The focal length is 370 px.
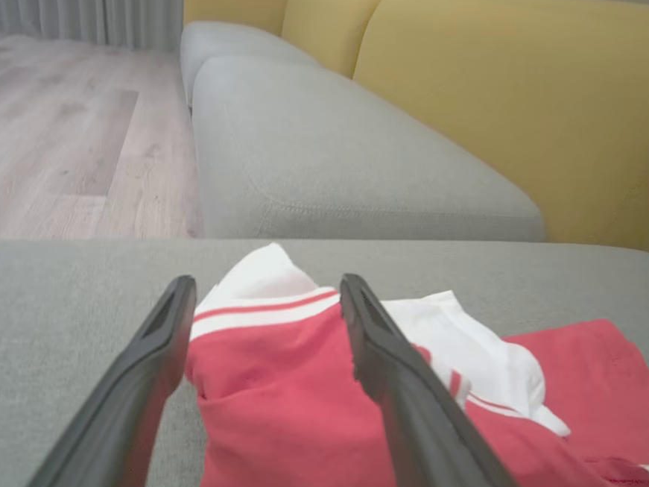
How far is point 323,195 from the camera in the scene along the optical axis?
0.525 m

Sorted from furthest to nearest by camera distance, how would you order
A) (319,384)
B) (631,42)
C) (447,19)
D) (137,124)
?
(137,124)
(447,19)
(631,42)
(319,384)

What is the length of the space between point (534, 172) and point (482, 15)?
437 millimetres

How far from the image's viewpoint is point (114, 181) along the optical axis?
3.510 feet

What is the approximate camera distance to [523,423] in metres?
0.177

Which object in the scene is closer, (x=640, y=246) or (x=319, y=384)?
(x=319, y=384)

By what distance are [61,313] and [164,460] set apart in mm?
123

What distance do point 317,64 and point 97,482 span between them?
5.452 feet

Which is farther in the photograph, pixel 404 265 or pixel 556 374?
pixel 404 265

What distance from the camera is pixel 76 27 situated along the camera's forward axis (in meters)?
2.674

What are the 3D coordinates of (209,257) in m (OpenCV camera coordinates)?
(-0.098, 0.012, 0.301)

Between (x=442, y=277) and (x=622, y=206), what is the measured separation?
49.8 cm

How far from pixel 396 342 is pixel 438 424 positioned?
0.066 ft

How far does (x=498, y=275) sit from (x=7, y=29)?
382.0 cm

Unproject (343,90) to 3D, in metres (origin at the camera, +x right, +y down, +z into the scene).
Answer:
(0.053, -0.436, 1.072)

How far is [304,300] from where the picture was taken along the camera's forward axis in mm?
182

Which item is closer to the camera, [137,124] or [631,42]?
[631,42]

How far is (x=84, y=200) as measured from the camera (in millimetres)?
943

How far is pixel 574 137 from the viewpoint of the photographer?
2.333ft

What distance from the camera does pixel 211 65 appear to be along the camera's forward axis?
1182 millimetres

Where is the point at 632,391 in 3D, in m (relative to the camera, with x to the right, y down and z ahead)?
(0.199, 0.096, 0.255)

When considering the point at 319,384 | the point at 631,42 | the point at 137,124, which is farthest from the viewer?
the point at 137,124

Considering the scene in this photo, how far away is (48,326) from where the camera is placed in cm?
19.6
